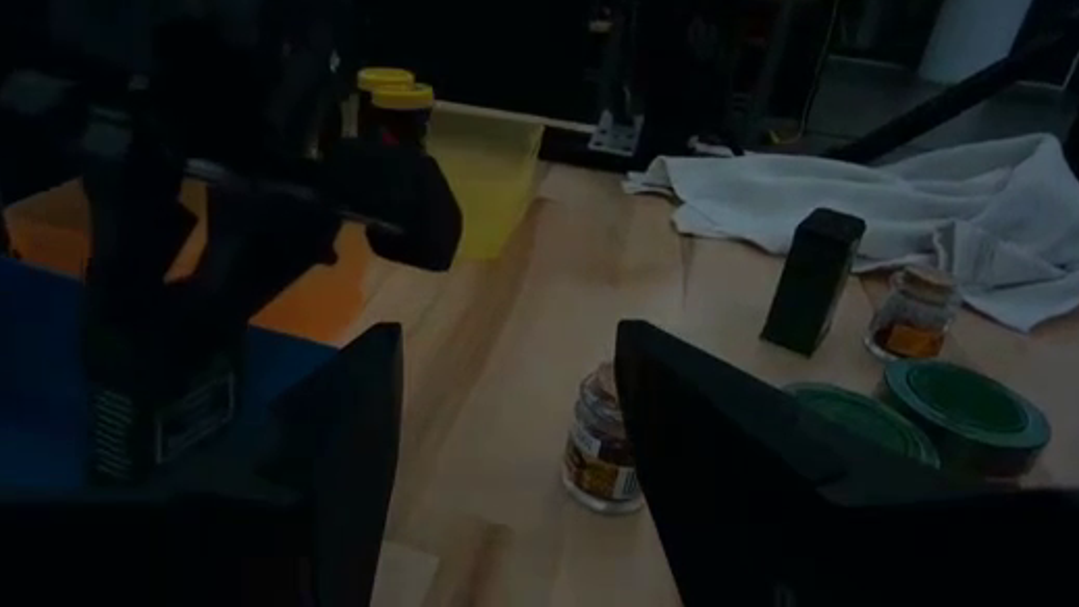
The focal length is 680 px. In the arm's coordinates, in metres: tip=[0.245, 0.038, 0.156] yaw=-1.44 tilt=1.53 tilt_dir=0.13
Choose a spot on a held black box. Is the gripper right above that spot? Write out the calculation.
Held black box: at (171, 414)
Spot straight below the gripper: below the image
Error right in the image ≈ -0.104 m
Error up in the image ≈ 0.111 m
Image right, in the arm's axes = (cos(yaw), sin(yaw)) = (cos(-1.44), sin(-1.44)) = (0.130, -0.991)
Image up, in the arm's axes = (-sin(yaw), cos(yaw)) = (0.991, 0.130)
Move = error right × image right + error up × image up = -0.104 × (0.130, -0.991) + 0.111 × (0.991, 0.130) = (0.096, 0.117) m
New position = tip + move = (0.245, 0.038) + (0.096, 0.117) = (0.341, 0.155) m
Distance to move = √(0.096² + 0.117²) = 0.151 m
Lined up (within 0.02 m)? 0.151 ≥ 0.02, so no
